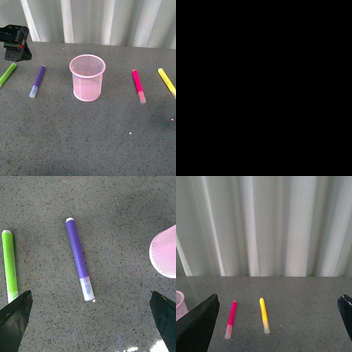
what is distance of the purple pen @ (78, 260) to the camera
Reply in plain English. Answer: The camera is 224 mm from the purple pen @ (78, 260).
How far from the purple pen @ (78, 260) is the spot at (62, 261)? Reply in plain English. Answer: Best guess: 27 mm.
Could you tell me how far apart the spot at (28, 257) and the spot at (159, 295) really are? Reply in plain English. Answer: They're about 194 mm apart.
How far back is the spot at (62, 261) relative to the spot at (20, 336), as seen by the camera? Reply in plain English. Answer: I'd say 150 mm.
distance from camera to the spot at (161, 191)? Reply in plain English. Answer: That's 265 mm.
